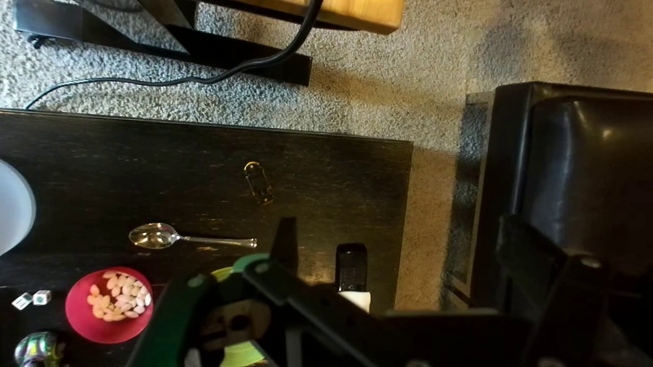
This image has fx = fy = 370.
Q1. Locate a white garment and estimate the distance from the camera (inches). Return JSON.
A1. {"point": null, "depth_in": null}

Q2. I'd like the distance from the camera to the desk at [331, 178]. Report lengths in inches. A rough figure will do. Return JSON.
A2. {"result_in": 26}

